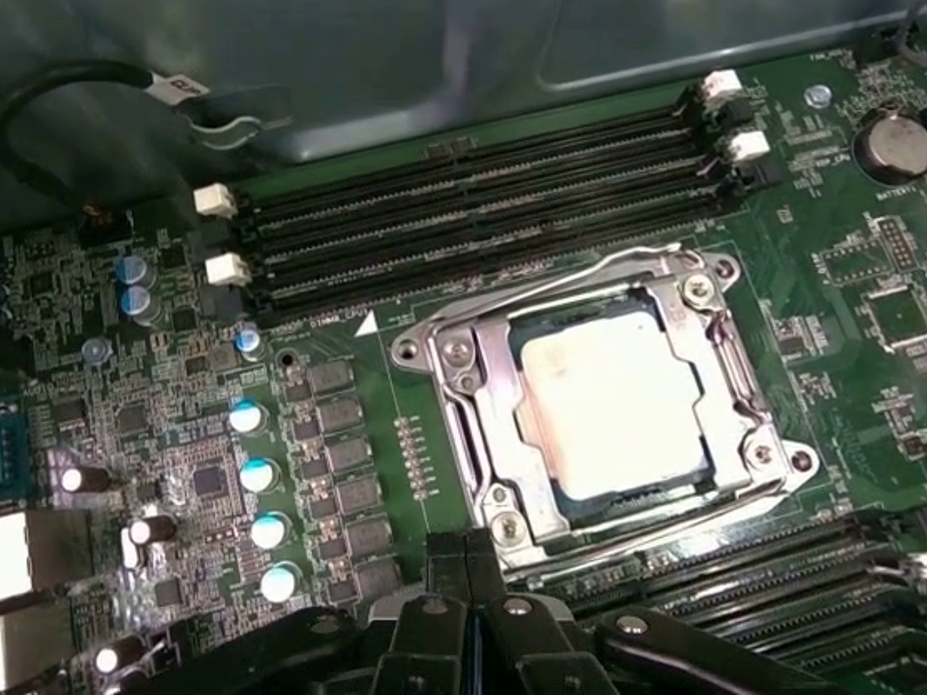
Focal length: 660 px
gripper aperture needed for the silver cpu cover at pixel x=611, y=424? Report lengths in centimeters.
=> Best guess: 8.2 centimeters.
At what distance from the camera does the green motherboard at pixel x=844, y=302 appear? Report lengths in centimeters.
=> Somewhere near 18.9 centimeters.
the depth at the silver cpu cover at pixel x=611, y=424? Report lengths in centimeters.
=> Roughly 17.0 centimeters.
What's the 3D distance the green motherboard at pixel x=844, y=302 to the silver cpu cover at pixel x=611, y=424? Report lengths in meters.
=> I'd say 0.082 meters.
